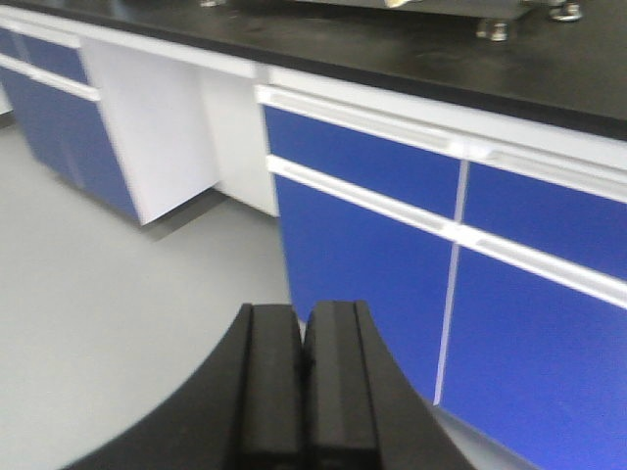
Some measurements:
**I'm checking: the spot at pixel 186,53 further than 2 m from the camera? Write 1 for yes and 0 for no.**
0

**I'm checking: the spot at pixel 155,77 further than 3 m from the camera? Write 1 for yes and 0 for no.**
0

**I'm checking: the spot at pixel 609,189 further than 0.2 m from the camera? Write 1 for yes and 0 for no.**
1

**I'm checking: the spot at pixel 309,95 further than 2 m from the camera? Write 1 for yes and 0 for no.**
0

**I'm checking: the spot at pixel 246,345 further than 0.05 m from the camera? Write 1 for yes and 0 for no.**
1

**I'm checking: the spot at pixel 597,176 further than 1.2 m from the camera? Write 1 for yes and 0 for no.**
0

